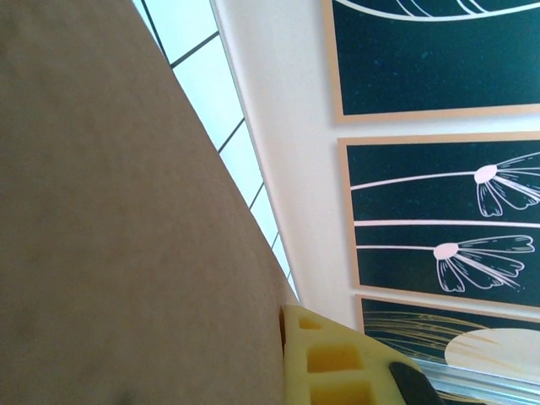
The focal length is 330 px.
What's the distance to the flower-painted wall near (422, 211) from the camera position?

around 47.2 centimeters

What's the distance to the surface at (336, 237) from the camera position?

around 55.9 centimeters

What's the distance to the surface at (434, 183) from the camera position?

around 43.5 centimeters

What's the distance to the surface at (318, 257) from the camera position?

around 60.9 centimeters

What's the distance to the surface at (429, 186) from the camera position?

around 44.1 centimeters

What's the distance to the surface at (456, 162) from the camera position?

around 40.5 centimeters

